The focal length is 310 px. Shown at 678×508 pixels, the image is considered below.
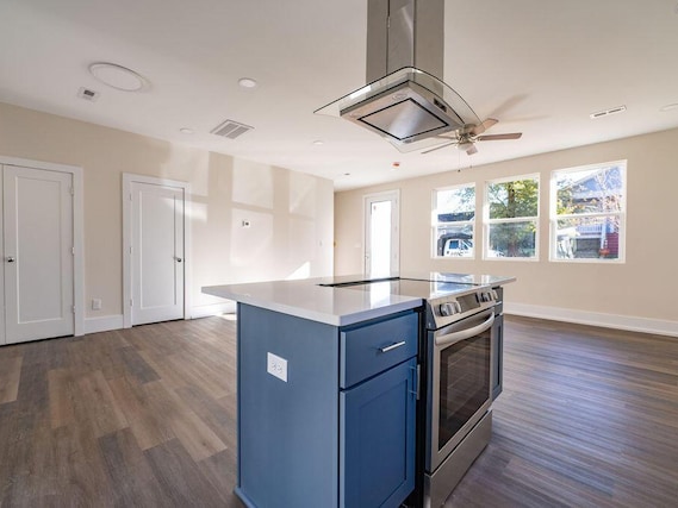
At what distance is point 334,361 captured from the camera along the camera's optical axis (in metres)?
0.97

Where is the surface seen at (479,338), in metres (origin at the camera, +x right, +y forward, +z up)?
(0.75, 1.71, -0.46)

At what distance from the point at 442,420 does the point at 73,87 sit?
4.03 m

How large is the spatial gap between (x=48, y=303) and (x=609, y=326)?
7.26m

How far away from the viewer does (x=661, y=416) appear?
217 centimetres

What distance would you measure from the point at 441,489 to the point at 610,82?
364cm

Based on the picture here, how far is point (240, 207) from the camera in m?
5.18

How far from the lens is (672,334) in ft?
13.5

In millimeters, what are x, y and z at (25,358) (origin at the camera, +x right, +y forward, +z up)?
(-3048, 2842, -1019)

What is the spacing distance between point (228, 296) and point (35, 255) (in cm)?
366

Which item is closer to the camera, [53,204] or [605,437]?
[605,437]

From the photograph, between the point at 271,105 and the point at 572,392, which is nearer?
the point at 572,392

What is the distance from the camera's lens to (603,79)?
289 cm

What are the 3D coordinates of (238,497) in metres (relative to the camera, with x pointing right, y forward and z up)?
(-0.45, 1.37, -1.10)

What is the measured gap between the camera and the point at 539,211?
5.16 m

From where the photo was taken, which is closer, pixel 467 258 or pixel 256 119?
pixel 256 119

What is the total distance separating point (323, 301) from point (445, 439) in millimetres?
888

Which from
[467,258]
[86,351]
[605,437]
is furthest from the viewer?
[467,258]

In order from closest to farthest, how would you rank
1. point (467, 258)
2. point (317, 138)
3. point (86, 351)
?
point (86, 351) → point (317, 138) → point (467, 258)

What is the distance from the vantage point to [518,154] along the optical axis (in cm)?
511

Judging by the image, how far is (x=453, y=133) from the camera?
357cm

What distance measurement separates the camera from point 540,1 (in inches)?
77.2

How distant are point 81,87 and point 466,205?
19.3 feet
